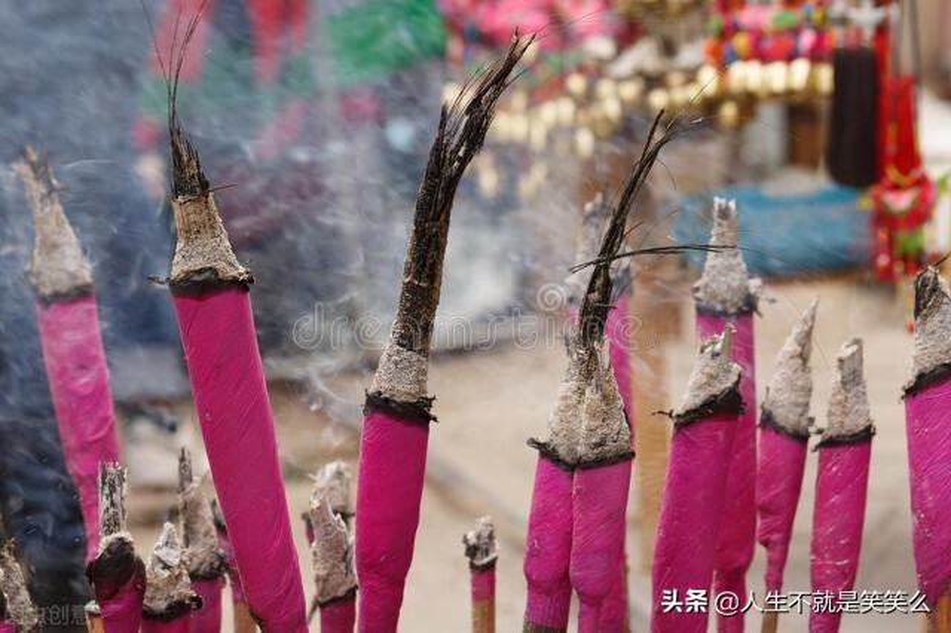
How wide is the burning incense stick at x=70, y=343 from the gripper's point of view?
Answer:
0.016 metres
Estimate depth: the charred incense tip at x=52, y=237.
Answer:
0.491 metres
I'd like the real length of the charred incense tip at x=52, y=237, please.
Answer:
0.043 metres
